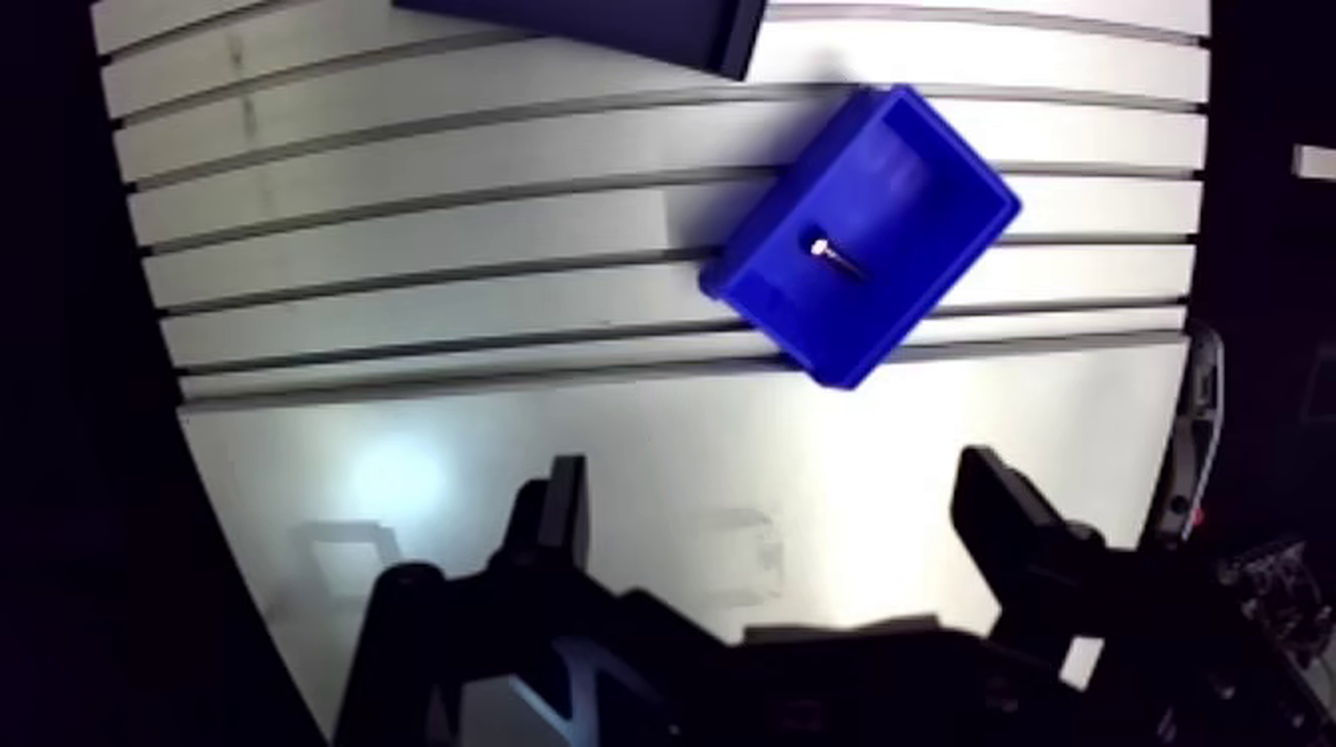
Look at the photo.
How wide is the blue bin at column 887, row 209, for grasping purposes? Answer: My estimate is 11.6 centimeters.
